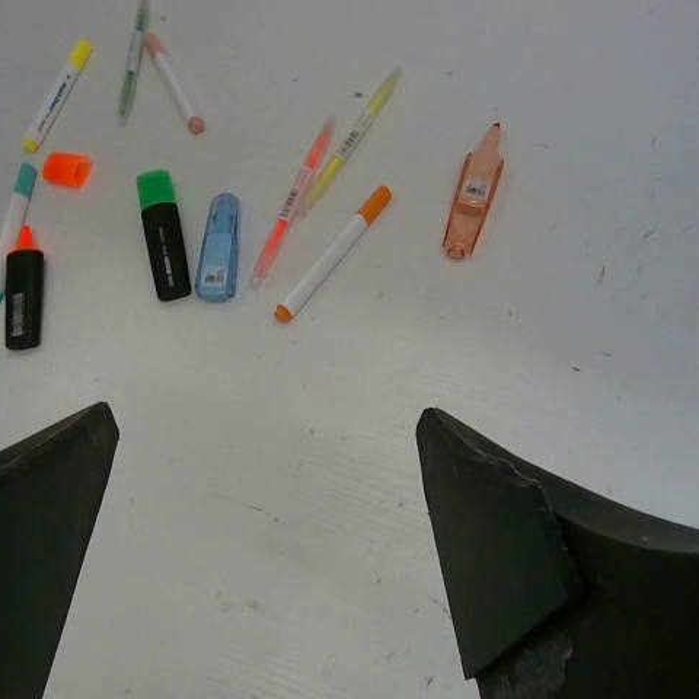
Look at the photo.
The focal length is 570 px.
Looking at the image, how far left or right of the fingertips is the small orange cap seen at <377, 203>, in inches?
2.6 right

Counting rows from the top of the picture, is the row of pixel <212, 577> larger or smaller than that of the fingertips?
larger

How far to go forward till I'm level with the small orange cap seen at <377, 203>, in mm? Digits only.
256

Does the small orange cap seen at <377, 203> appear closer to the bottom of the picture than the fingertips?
no

